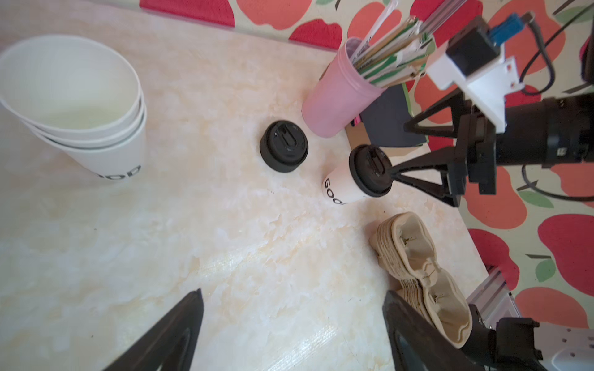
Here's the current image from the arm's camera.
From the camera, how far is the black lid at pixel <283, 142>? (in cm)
About 37.3 centimeters.
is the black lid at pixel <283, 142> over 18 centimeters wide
no
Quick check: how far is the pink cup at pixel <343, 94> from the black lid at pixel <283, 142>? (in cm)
About 13.7 centimeters.
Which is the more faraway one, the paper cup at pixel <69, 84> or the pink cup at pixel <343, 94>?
The pink cup is farther.
